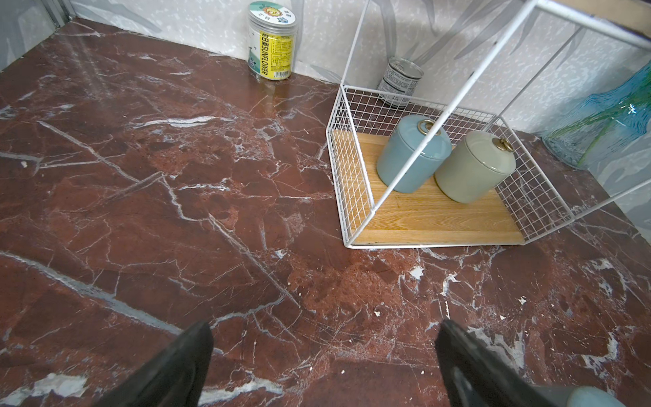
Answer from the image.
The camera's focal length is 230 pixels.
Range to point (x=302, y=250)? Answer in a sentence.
Point (x=302, y=250) is at a depth of 266mm.
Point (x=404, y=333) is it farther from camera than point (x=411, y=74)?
no
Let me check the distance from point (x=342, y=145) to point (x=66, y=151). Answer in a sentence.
distance from point (x=342, y=145) to point (x=66, y=151) is roughly 339mm
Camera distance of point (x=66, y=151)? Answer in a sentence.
Judging by eye, point (x=66, y=151) is 257mm from the camera.
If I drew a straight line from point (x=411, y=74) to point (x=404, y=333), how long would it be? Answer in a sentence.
The Euclidean distance from point (x=411, y=74) to point (x=404, y=333) measures 425mm.
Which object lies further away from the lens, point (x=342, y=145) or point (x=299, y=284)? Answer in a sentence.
Of the pair point (x=342, y=145) and point (x=299, y=284), the one farther out is point (x=342, y=145).
